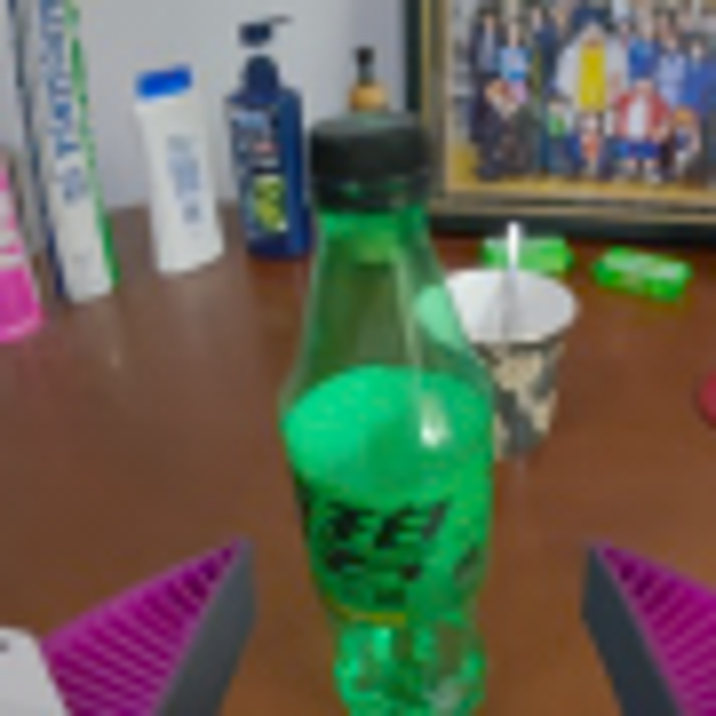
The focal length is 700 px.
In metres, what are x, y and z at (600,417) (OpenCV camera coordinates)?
(0.163, 0.043, 0.452)

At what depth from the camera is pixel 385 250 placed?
0.17 metres

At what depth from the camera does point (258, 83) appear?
635 millimetres

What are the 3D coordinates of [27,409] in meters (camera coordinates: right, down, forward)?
(-0.262, 0.045, 0.508)

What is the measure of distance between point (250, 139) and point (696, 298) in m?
0.45

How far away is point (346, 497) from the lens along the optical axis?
0.616ft

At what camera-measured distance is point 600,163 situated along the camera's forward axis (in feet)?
2.20

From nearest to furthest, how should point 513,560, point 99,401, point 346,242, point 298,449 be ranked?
point 346,242 < point 298,449 < point 513,560 < point 99,401

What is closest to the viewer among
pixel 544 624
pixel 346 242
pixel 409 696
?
pixel 346 242

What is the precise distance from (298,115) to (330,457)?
0.53 meters

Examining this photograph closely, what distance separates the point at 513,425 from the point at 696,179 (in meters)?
0.42

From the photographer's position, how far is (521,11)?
63.7 cm

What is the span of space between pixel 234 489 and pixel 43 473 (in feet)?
0.47

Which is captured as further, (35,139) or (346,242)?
(35,139)

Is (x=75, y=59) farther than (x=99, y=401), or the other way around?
(x=75, y=59)

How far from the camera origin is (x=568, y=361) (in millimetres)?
515

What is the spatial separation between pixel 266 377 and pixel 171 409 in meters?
0.08

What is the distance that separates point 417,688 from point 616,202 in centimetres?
57.7

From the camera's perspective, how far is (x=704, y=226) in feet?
2.13

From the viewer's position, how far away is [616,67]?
629 millimetres

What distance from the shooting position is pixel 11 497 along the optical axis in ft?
1.38

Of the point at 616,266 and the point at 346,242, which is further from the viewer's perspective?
the point at 616,266

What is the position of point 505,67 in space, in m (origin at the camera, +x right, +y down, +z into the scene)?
(0.149, -0.298, 0.662)
